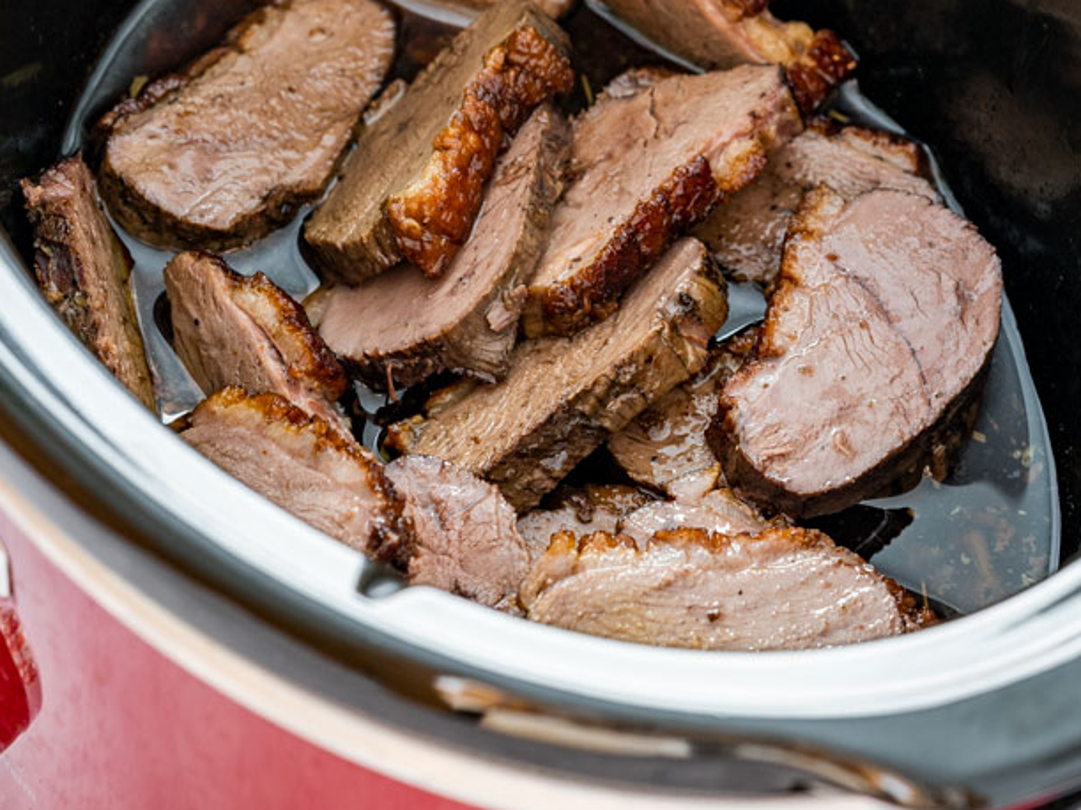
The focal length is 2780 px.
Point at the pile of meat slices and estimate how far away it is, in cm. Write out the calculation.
Location: (542, 255)
Endpoints: (183, 73), (931, 462)
Size in the image = √((931 − 183)² + (462 − 73)²) = 843 px
Real size ≈ 18.5 cm
Distance = focal length × real size ÷ size in the image = 2780 × 18.5 ÷ 843 = 61.0 cm
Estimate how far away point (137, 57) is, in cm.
67.2
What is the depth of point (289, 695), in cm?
44.3
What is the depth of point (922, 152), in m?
0.66
